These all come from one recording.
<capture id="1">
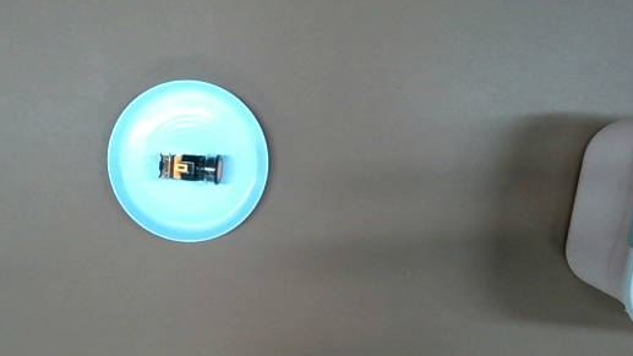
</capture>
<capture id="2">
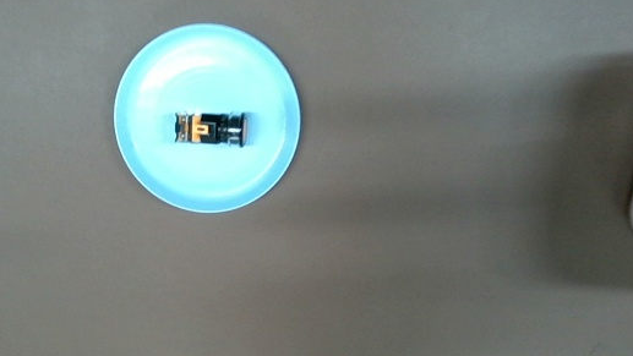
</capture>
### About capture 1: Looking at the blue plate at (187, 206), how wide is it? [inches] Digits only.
7.2

